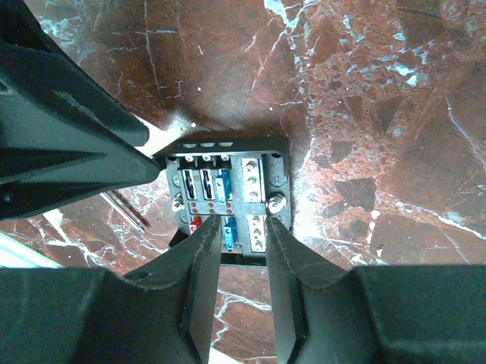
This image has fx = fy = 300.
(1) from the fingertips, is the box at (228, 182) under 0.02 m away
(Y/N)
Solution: N
